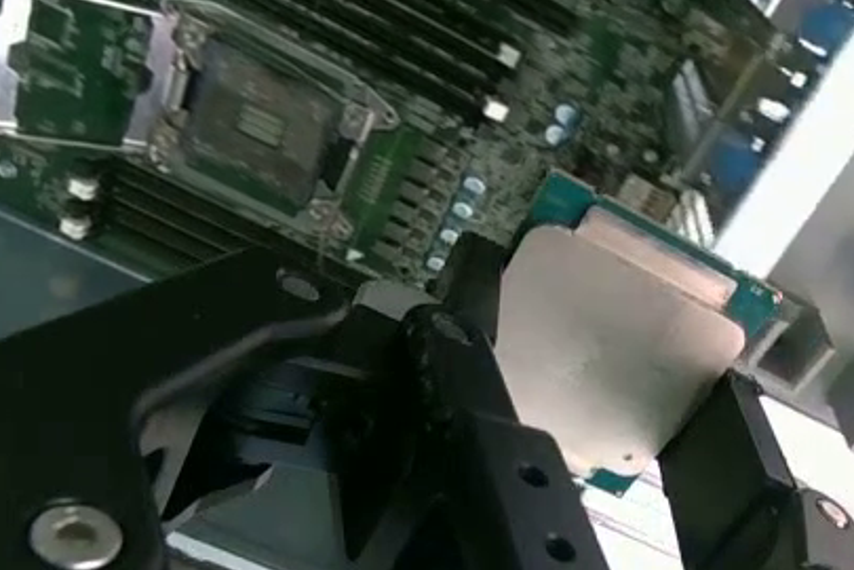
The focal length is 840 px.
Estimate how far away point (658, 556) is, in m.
0.489
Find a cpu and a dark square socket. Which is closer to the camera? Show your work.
Cpu: at (620, 359), depth ≈ 14.5 cm
Dark square socket: at (251, 102), depth ≈ 34.9 cm
Compare the depths: 14.5 < 34.9
Closer to the camera: cpu
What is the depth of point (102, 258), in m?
0.387
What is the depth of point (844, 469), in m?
0.452
